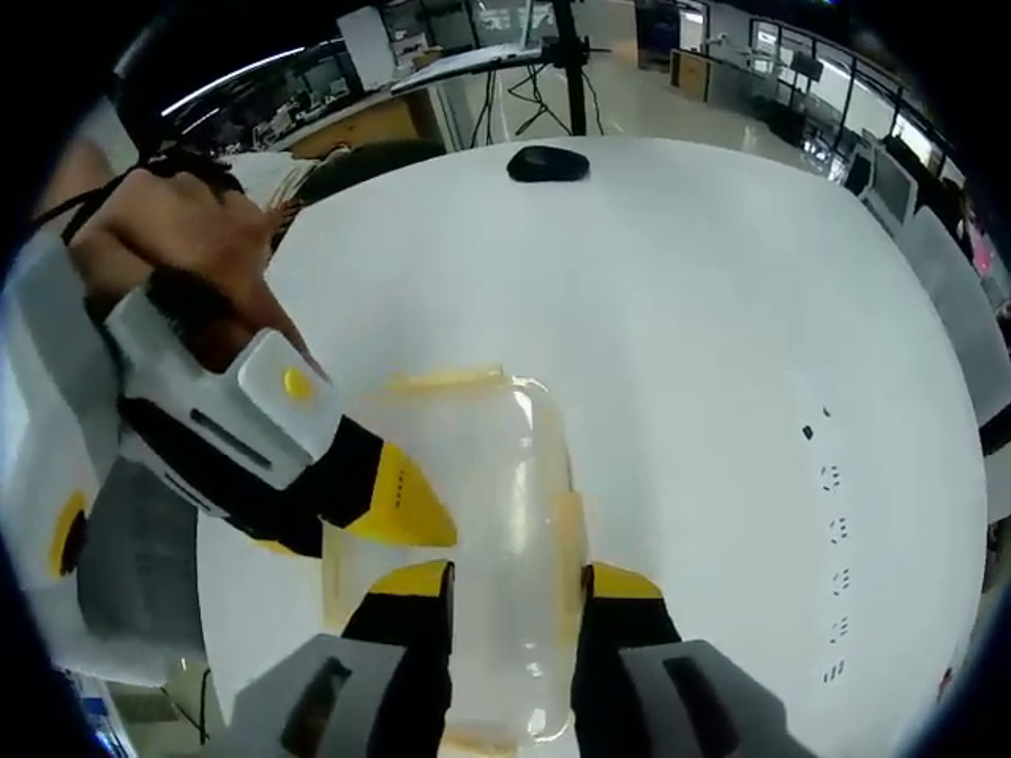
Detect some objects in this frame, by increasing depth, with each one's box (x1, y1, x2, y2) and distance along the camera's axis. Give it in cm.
- clear plastic container: [322, 371, 586, 755], 21.8 cm
- black computer mouse: [507, 145, 589, 183], 32.4 cm

